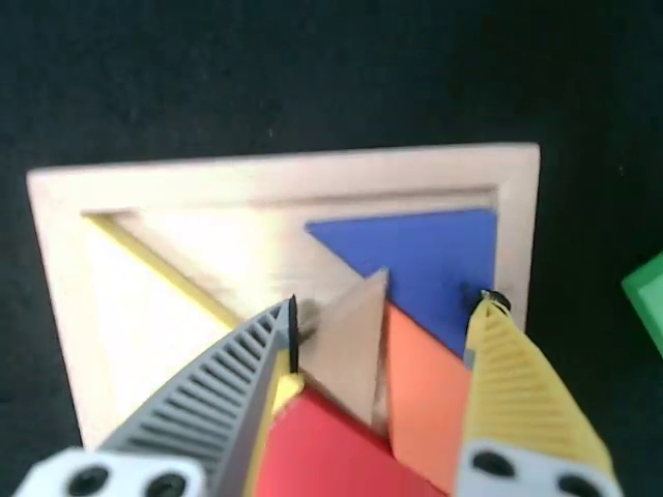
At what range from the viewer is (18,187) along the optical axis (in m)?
0.109

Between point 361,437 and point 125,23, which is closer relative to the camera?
point 125,23

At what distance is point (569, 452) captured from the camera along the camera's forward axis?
0.077m

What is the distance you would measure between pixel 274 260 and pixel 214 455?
5.1cm

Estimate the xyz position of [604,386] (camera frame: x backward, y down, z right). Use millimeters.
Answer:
(-134, 41, 80)

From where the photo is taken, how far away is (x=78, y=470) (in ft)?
0.229

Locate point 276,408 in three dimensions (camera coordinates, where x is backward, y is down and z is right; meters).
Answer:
(-0.120, 0.042, -0.011)

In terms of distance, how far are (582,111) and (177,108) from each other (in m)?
0.092

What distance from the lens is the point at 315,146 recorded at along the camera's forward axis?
0.109 m

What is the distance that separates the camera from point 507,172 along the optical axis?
0.112m

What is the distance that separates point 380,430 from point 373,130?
80 millimetres

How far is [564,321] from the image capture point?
127 mm

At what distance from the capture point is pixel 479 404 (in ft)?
0.294

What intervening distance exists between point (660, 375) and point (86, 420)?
0.158 metres

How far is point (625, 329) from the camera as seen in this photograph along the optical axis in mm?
128

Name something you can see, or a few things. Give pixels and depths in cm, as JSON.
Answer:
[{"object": "square wooden tray", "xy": [281, 171], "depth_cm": 10.8}]
